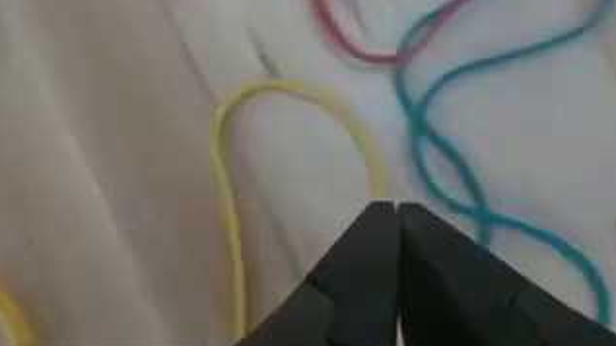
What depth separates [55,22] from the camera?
156 mm

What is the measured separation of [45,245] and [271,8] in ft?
0.26

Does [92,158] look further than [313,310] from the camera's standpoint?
Yes

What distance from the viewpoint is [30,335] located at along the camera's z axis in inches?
6.03

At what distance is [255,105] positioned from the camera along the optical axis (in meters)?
0.16

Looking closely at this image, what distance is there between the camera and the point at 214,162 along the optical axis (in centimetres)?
15.6

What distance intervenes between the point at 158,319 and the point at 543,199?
0.10 metres

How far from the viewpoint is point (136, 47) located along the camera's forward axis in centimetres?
15.7

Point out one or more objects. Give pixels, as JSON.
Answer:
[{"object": "yellow band", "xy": [276, 152]}, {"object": "teal band", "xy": [506, 59]}]

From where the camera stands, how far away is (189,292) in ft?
0.51

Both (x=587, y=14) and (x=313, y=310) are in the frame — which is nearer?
(x=313, y=310)

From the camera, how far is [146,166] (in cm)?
15.6

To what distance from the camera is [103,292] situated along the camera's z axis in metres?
0.15

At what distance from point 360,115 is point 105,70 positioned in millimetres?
64

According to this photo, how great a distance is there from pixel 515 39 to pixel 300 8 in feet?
0.19

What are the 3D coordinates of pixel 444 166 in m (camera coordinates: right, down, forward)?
(0.035, -0.002, 0.159)

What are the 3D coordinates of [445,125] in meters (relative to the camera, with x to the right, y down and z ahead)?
(0.035, -0.012, 0.160)
